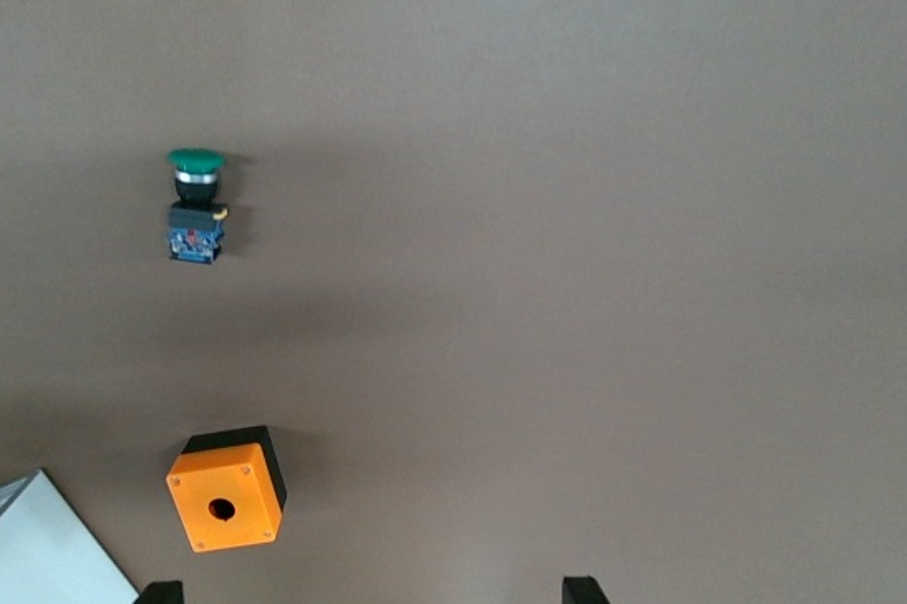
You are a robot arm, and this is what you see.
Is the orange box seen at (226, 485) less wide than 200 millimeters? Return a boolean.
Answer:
True
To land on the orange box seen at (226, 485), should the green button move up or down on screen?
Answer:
Down
